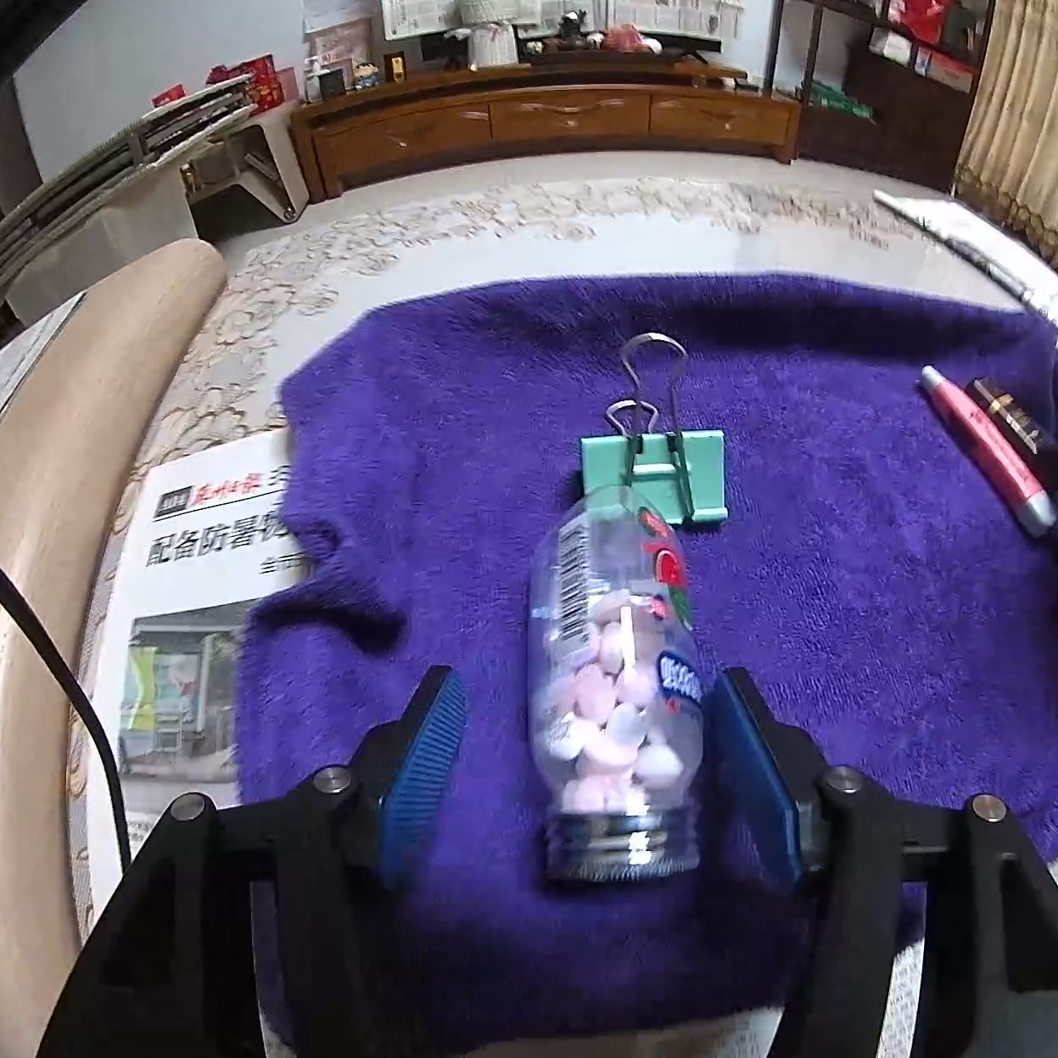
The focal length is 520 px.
If the picture loses rows of pixels from its bottom, does the bottle seen at [618, 738] outlast the green binder clip?
(1) yes
(2) no
Answer: (2)
In standard image coordinates, where y grows downward, which of the green binder clip or the bottle seen at [618, 738] has the larger y value?
(1) the green binder clip
(2) the bottle
Answer: (2)
With only the camera's flash as light, would the green binder clip receive more flash light than the bottle seen at [618, 738]?
(1) no
(2) yes
Answer: (1)
